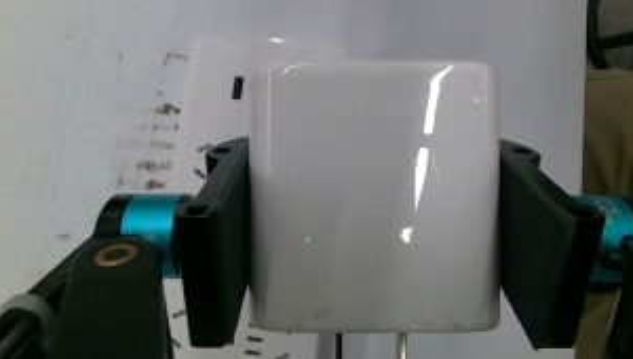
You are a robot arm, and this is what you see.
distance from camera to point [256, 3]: 27.9 cm.
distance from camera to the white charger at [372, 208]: 8.7 cm.
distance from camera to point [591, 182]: 37.1 cm.
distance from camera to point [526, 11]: 26.3 cm.
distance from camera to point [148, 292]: 6.3 cm.
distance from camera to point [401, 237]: 8.8 cm.
